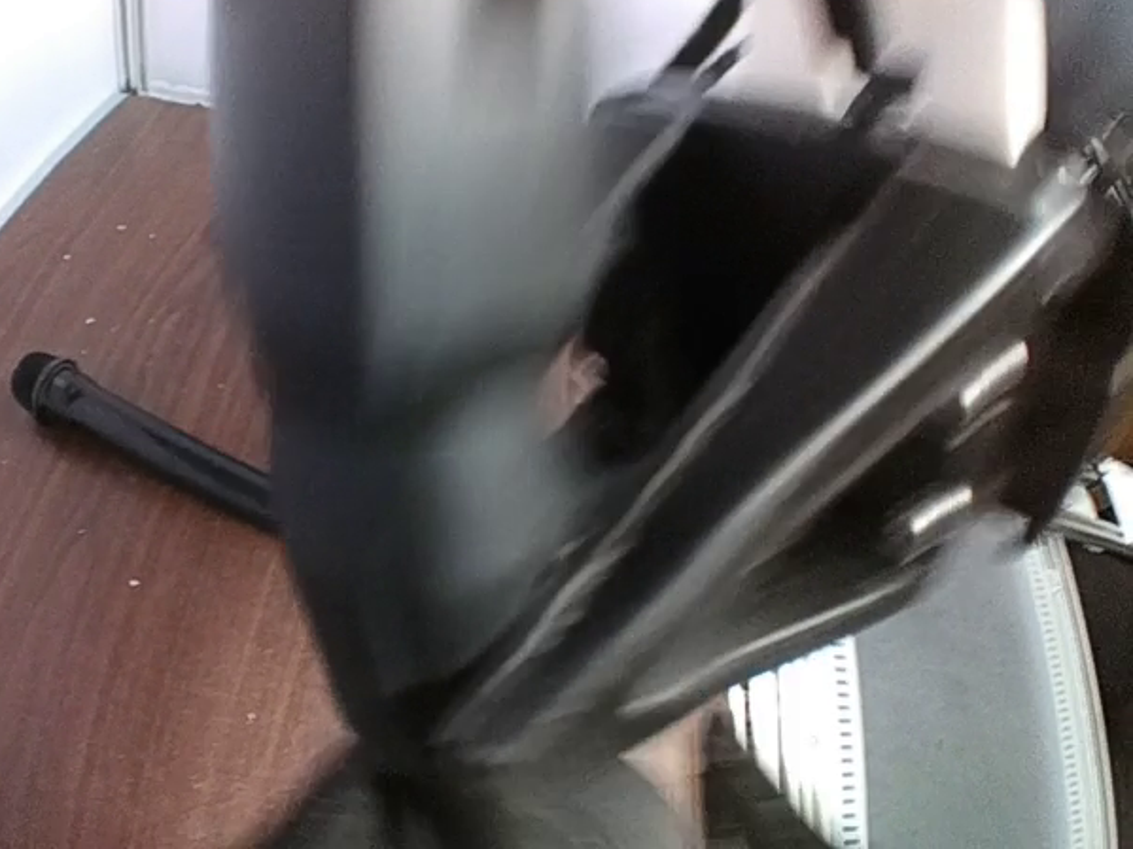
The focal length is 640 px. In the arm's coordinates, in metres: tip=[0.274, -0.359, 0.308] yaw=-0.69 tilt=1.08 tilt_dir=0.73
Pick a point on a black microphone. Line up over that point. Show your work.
Black microphone: pixel (55, 394)
Spot straight below the gripper: (410, 793)
Gap right in the picture: about -0.272 m
Gap up in the picture: about 0.197 m
Picture right, in the arm's axes = (cos(yaw), sin(yaw)) = (cos(-0.69), sin(-0.69)) = (0.771, -0.637)
Picture up, in the arm's axes = (-sin(yaw), cos(yaw)) = (0.637, 0.771)
Move = gap right * picture right + gap up * picture up = -0.272 * (0.771, -0.637) + 0.197 * (0.637, 0.771) = (-0.084, 0.325) m
Target = tip + move = (0.274, -0.359) + (-0.084, 0.325) = (0.190, -0.034) m
Distance to move = sqrt((-0.084)^2 + 0.325^2) = 0.336 m
Lined up before moving (within 0.02 m)? 0.336 >= 0.02, so no
